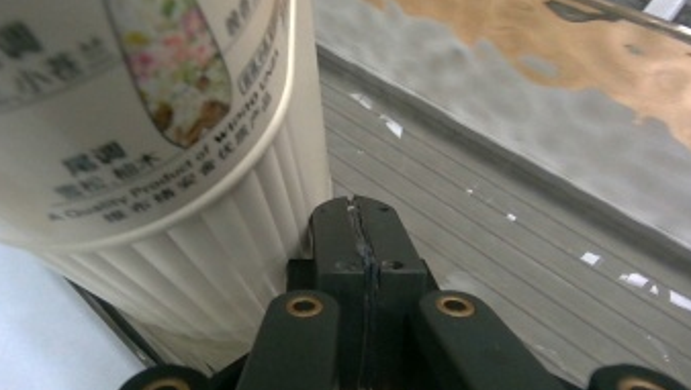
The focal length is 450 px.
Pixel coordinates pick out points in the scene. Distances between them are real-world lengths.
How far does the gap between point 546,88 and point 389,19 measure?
7.2 centimetres

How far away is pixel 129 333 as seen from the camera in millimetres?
162

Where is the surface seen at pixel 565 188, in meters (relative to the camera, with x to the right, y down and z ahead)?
(0.090, -0.002, 0.189)

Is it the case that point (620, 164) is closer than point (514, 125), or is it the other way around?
point (620, 164)

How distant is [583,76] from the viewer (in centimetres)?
15.5

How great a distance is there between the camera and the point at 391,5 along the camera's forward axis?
191 mm

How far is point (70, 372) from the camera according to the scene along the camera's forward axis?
0.155 m

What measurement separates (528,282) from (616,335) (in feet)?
0.106

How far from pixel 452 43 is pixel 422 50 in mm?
16

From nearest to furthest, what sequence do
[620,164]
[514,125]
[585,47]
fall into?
[585,47], [620,164], [514,125]

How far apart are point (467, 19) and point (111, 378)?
186mm

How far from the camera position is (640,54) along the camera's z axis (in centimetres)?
13.9

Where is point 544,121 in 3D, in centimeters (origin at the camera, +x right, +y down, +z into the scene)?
(7.7, -2.8, 17.9)

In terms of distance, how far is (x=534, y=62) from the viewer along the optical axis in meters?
0.164

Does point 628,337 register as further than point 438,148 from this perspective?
No

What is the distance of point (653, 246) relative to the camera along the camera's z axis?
17.6 cm

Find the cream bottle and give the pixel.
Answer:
(84, 96)

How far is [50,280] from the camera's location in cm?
17.3

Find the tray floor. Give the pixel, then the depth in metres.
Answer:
(514,239), 0.179 metres
